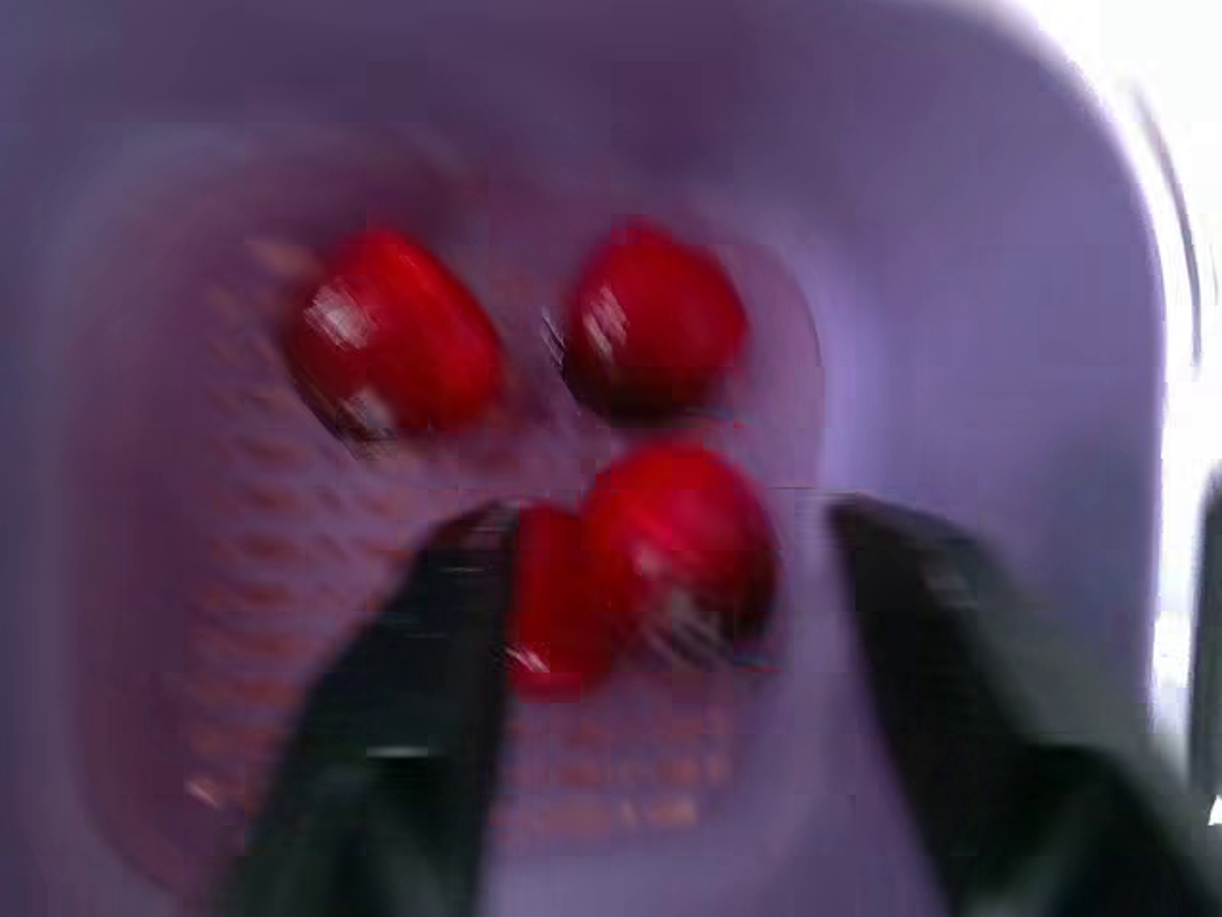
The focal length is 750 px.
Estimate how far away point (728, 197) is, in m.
0.120
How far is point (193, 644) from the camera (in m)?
0.120
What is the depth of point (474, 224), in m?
0.119
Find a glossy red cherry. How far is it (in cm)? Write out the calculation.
Position in the image: (392, 348)
Edges: (321, 280), (466, 425)
Size in pixels = √((466 − 321)² + (425 − 280)²) = 205 px
Real size ≈ 2.9 cm
Distance from the camera = focal length × real size / size in pixels = 750 × 2.9 / 205 = 10.6 cm
